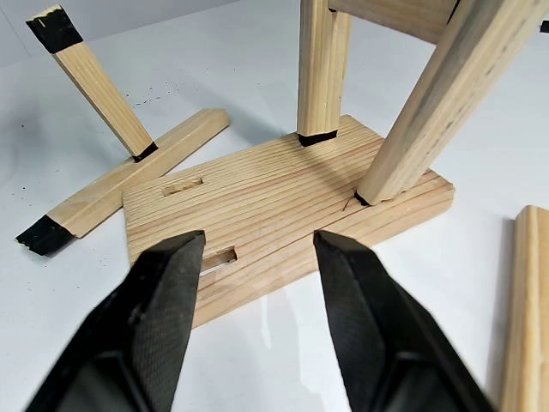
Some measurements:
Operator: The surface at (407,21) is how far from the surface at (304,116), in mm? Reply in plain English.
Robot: distance from the surface at (304,116) to the surface at (407,21) is roughly 103 mm
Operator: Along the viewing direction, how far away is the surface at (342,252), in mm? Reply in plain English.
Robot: In camera coordinates, the surface at (342,252) has a depth of 76 mm.
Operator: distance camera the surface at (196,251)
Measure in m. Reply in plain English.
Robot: Looking through the camera, the surface at (196,251) is about 0.096 m away.
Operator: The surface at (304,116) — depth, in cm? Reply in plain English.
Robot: In this image, the depth of the surface at (304,116) is roughly 22.7 cm.
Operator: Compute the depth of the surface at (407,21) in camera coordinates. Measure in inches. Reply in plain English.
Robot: Measured from the camera, the surface at (407,21) is 5.2 in away.
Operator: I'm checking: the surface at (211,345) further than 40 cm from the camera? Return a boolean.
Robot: False
